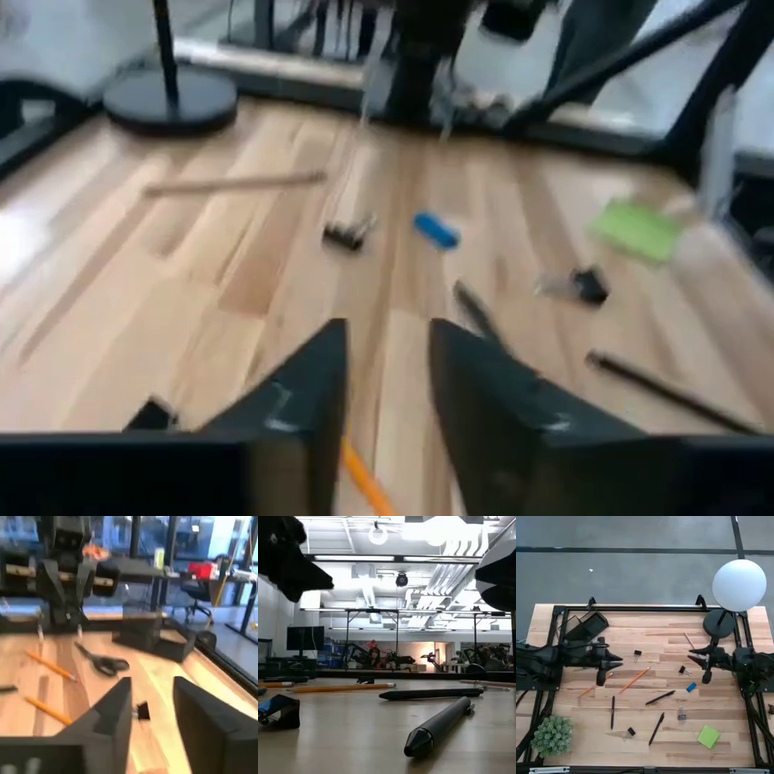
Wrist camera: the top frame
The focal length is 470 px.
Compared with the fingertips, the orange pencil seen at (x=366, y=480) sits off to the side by 0.004 meters left.
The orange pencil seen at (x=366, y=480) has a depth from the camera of 0.258 meters.
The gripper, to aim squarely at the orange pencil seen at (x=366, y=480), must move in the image down.
